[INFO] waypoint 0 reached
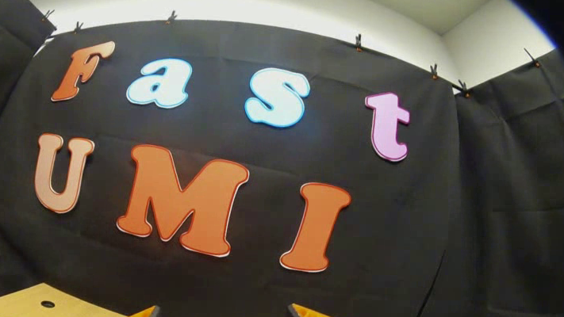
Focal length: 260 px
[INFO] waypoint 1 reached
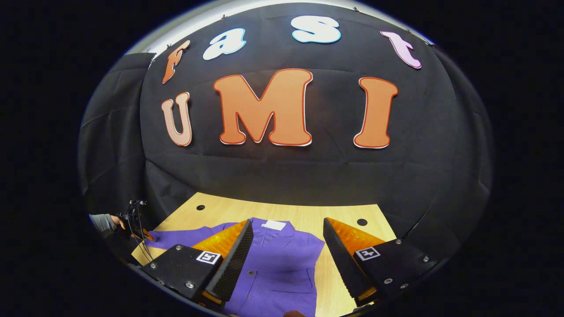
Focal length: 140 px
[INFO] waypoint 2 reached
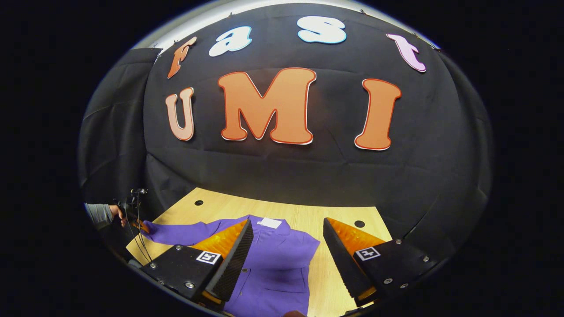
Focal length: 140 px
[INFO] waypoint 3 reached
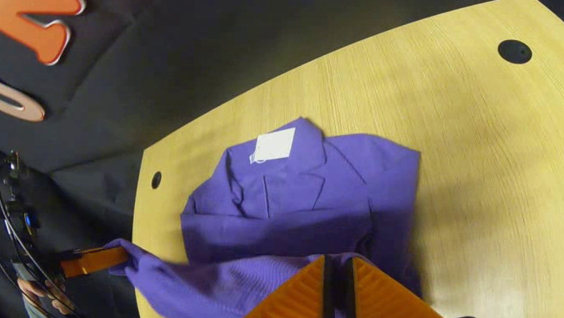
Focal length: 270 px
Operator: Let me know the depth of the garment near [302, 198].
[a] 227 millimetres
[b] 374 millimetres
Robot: [b]
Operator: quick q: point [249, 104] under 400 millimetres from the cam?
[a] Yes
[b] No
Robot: [b]
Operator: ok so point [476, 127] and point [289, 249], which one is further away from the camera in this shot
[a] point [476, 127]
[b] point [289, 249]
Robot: [b]
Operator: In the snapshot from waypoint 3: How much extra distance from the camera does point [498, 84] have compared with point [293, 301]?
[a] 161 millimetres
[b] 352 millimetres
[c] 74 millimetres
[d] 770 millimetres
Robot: [a]
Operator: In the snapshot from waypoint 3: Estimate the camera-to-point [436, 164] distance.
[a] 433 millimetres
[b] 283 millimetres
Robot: [b]
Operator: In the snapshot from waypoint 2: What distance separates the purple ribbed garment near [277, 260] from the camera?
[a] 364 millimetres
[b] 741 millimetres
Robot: [a]
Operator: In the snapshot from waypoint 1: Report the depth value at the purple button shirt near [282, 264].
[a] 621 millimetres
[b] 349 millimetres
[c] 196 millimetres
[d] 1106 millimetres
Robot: [b]
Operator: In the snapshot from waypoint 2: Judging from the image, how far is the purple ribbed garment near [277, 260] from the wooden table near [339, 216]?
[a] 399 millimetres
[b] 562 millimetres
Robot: [a]
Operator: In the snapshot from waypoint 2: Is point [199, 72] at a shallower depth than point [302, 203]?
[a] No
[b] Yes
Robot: [b]
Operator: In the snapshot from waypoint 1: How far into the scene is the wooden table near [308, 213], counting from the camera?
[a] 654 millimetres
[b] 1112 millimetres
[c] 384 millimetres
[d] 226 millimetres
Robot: [a]
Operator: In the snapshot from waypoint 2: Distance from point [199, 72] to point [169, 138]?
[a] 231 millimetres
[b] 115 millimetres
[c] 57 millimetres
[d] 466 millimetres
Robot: [d]
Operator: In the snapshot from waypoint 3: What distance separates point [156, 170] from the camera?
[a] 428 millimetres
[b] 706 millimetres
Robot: [b]
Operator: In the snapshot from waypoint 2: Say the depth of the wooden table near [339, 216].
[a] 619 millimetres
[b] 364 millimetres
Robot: [a]
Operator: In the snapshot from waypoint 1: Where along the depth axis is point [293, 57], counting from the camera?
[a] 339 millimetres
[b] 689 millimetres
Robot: [a]
